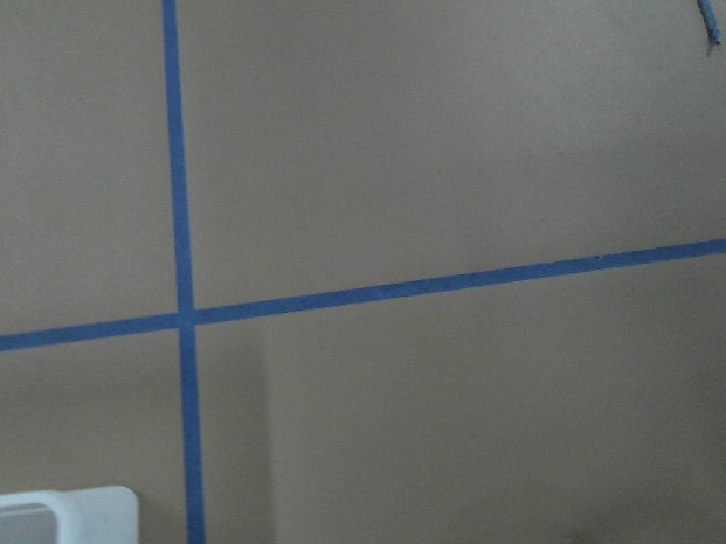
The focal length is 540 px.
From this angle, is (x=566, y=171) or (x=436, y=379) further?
(x=566, y=171)

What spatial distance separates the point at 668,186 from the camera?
0.372m

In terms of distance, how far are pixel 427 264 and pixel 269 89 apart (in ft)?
0.540

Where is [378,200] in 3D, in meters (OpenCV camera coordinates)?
(0.010, -0.048, 0.361)

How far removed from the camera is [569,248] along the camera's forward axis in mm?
358

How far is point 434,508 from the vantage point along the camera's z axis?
1.024ft

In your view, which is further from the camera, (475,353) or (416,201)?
(416,201)

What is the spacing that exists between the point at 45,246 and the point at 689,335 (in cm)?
41.2

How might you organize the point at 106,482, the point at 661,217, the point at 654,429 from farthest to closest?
the point at 661,217 > the point at 654,429 > the point at 106,482

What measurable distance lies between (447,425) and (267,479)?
0.360 feet

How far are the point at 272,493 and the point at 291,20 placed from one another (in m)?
0.320

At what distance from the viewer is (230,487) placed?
0.310m

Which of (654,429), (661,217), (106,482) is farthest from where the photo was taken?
(661,217)

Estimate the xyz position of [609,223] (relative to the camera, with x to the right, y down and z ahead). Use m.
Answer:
(0.165, -0.032, 0.363)

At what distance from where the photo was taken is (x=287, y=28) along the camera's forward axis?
0.392 metres

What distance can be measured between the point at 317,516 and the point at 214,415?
83 mm

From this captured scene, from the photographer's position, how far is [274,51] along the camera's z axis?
0.387 metres

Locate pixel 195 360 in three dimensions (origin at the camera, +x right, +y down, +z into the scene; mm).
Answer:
(-101, 53, 329)

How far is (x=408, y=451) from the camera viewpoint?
0.320m

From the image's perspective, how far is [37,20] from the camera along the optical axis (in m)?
0.385

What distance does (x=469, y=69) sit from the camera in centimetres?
39.0

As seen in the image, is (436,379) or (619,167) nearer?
(436,379)

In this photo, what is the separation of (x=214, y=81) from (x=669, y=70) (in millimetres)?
328
